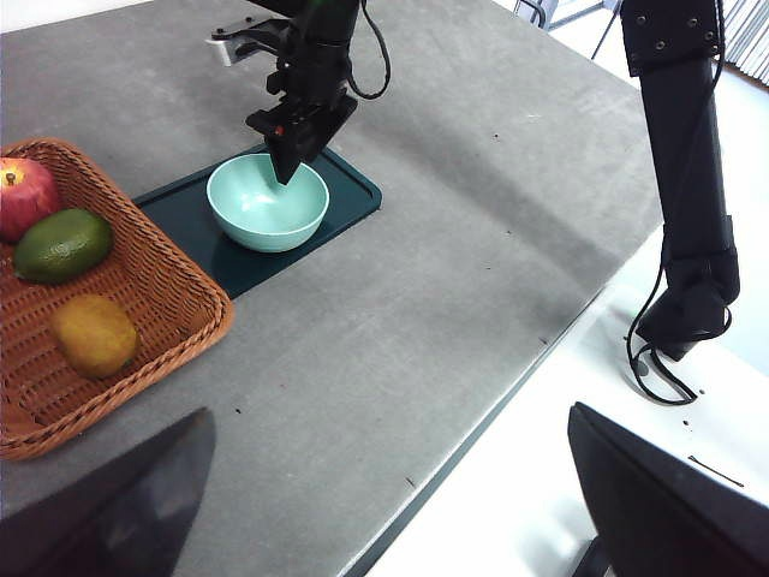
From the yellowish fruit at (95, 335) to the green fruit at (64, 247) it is 10 cm.
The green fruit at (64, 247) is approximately 6 cm in width.
